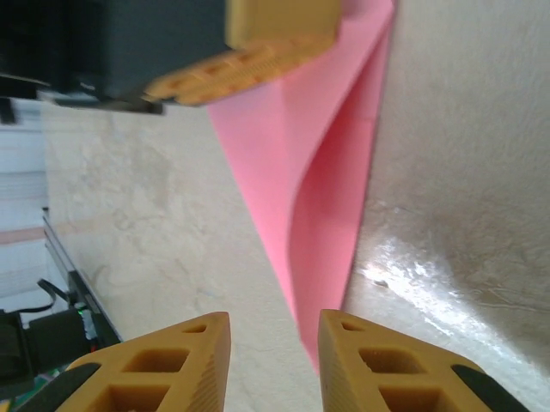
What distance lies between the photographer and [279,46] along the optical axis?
0.099m

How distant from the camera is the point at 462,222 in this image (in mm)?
97

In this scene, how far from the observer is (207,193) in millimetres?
197

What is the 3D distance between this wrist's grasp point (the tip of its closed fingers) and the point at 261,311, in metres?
0.083

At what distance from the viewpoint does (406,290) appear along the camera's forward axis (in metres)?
0.113

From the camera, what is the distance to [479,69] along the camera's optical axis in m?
0.089

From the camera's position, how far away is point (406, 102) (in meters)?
0.105

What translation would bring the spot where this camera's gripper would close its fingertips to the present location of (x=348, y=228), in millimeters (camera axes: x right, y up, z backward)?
(28, 25, -33)

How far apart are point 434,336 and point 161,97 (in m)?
0.118

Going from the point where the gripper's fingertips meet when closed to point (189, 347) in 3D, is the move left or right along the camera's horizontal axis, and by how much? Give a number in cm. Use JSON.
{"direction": "left", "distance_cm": 1.8}

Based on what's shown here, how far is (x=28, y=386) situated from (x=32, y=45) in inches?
15.38

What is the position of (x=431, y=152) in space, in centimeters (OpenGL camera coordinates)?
(4.8, 1.5, -10.1)

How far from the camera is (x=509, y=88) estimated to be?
85 millimetres

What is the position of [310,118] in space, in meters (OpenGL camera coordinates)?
(0.015, 0.034, -0.134)

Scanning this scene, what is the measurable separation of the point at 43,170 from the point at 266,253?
603mm

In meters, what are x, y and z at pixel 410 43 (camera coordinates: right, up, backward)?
(0.042, 0.049, -0.102)

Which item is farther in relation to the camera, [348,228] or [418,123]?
[348,228]

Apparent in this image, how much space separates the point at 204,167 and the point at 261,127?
0.056 metres

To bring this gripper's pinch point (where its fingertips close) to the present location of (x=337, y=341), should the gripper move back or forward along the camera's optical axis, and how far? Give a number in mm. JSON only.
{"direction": "back", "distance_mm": 21}

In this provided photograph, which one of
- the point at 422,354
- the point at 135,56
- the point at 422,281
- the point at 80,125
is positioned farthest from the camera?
the point at 80,125

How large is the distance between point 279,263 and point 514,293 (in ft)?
0.303

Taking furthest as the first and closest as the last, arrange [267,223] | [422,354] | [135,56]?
1. [267,223]
2. [135,56]
3. [422,354]

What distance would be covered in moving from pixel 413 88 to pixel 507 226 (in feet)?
0.155

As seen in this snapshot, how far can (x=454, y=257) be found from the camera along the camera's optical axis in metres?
0.100

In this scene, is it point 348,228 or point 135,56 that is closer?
point 135,56

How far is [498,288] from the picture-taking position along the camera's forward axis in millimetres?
93

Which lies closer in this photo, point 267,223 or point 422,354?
point 422,354
